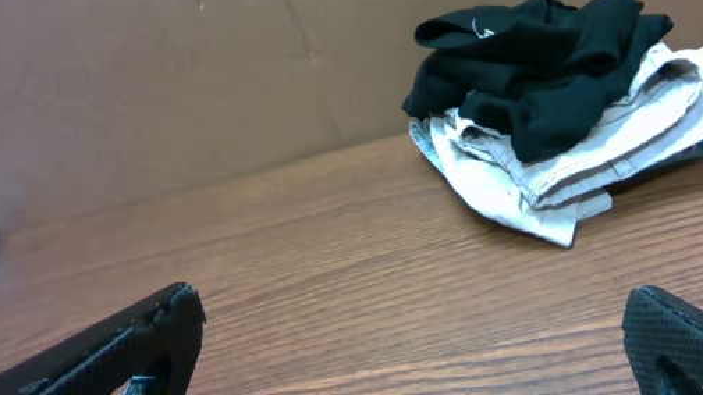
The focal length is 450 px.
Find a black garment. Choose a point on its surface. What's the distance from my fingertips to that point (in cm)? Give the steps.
Where the fingertips would meet: at (411, 308), depth ≈ 9.5 cm
Black garment: at (550, 67), depth ≈ 39.0 cm
Forward = object depth - fingertip depth = 39.0 - 9.5 = 29.5 cm
Right of the fingertips ≈ 12.0 cm
Down from the fingertips ≈ -10.0 cm
Distance = √(forward² + right² + down²) = √(29.5² + 12.0² + (-10.0)²) = 33.4 cm
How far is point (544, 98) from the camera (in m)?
0.351
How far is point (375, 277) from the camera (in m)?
0.385
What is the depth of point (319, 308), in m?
0.370
